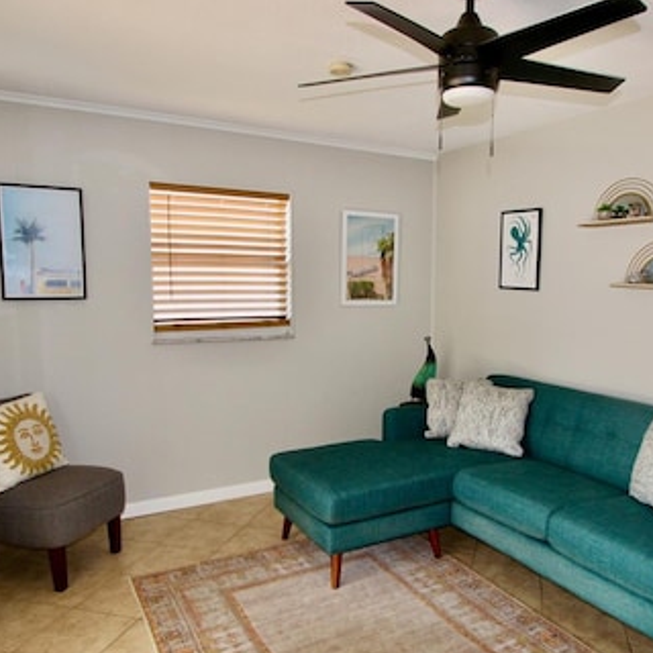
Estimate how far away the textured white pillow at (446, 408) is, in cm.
382.8
